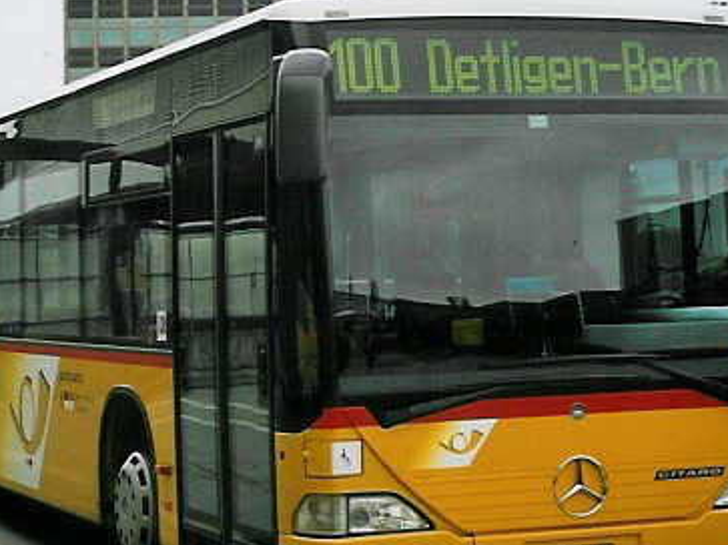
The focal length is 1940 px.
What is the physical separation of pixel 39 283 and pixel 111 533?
1975 millimetres

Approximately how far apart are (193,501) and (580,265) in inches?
92.0

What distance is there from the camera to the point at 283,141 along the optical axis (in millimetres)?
7692

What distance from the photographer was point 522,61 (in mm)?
8495

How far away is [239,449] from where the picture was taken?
8.76 meters

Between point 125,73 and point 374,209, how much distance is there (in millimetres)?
2806

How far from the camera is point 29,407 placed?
1233 cm

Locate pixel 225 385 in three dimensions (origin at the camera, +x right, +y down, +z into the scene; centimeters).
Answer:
(-63, 52, 890)

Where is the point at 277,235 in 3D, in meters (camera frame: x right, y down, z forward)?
(-0.36, -0.16, 8.16)

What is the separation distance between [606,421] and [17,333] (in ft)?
17.6

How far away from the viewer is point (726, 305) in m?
8.67

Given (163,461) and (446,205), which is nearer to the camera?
(446,205)

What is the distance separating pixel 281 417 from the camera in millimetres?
8169

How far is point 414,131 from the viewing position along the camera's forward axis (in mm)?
8221

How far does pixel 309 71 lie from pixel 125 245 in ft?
9.57

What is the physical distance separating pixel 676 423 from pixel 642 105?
1.41 m

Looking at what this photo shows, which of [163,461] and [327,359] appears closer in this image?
[327,359]

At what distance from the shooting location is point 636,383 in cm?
843

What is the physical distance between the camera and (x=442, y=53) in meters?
8.41

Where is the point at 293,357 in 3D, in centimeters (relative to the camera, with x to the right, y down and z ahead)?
(-29, 35, 803)
